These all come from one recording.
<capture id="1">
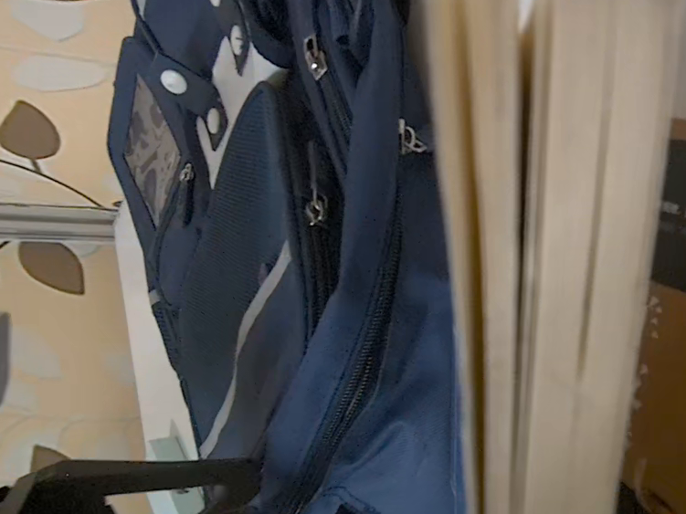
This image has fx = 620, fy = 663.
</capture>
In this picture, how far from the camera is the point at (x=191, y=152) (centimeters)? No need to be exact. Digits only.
42
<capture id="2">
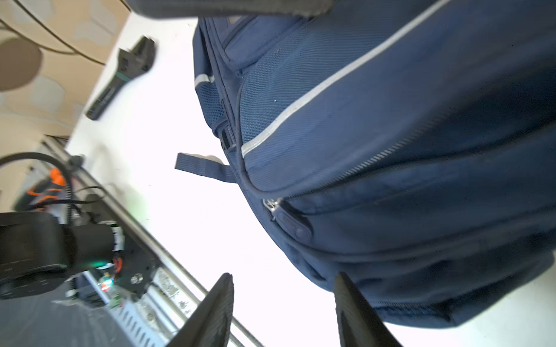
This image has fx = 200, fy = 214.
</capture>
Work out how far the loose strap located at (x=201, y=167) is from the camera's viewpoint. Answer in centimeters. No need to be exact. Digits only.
31
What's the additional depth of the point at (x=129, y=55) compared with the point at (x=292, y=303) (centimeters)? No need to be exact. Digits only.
13
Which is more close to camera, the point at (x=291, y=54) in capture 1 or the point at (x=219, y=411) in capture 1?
point at (x=291, y=54) in capture 1
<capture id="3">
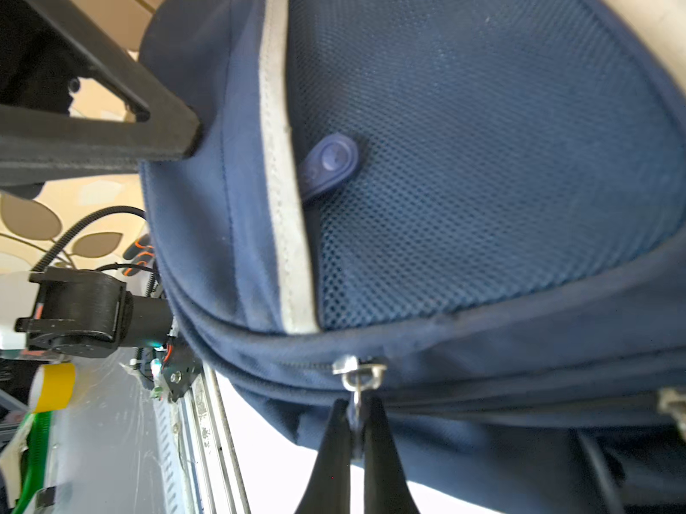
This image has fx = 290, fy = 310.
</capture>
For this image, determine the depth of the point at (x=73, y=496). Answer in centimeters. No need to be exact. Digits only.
51
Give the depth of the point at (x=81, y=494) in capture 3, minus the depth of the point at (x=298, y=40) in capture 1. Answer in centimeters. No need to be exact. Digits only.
18
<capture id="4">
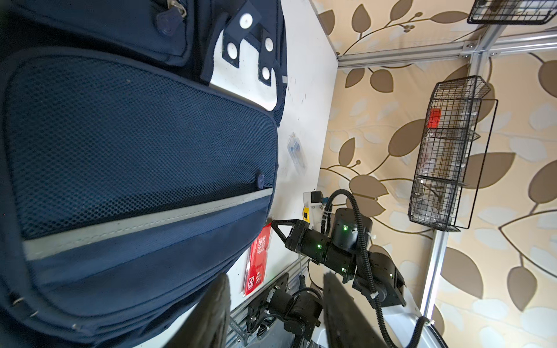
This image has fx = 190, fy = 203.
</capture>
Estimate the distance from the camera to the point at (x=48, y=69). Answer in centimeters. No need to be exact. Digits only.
9
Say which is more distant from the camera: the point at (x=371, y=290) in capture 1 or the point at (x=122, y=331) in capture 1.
point at (x=122, y=331) in capture 1
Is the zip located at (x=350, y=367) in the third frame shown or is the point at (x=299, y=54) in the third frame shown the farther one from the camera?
point at (x=299, y=54) in the third frame shown
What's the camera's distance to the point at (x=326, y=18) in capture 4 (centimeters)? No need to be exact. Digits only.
57
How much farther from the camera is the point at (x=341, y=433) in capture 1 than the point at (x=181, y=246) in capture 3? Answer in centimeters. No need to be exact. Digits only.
17
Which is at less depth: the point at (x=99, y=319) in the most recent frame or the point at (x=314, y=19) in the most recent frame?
point at (x=99, y=319) in the most recent frame
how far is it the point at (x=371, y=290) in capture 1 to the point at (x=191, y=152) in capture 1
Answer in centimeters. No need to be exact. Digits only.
21
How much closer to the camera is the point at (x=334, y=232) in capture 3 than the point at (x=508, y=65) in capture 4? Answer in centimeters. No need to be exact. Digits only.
45
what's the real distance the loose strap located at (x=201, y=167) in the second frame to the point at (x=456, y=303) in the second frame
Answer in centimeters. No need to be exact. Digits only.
31
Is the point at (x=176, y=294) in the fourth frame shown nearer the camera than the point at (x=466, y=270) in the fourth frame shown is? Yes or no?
yes
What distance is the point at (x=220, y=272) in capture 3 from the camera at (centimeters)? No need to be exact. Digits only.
8
